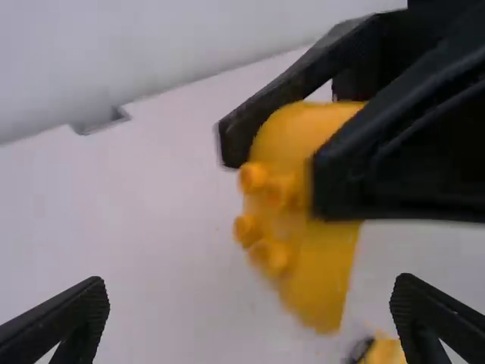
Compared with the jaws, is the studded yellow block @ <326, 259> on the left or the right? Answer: right
